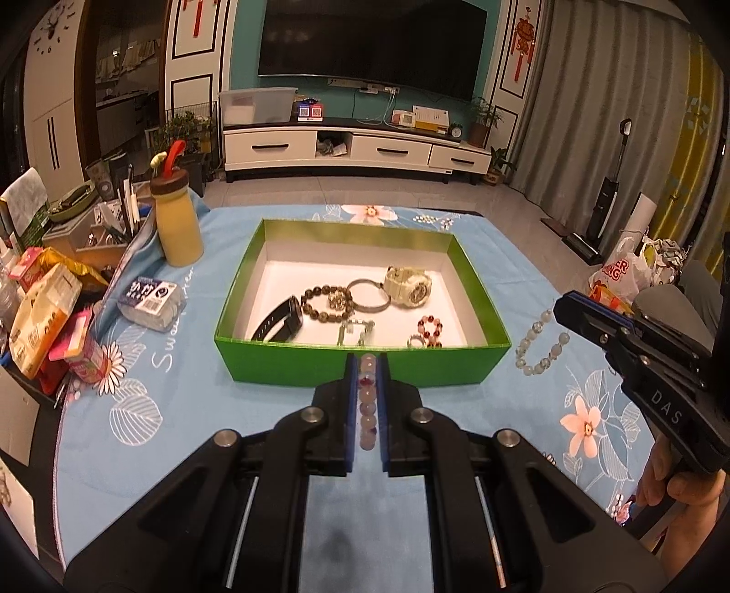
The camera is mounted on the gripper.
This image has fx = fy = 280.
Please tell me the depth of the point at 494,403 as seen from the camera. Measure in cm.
27.4

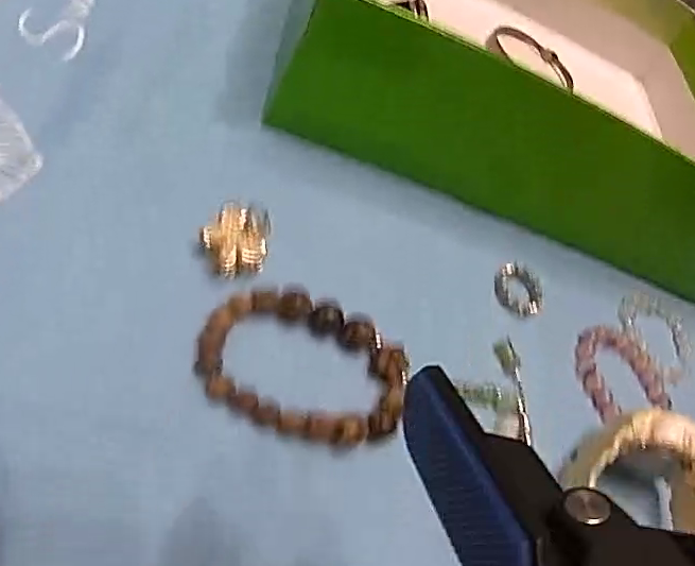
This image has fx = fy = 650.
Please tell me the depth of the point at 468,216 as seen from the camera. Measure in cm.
28.1

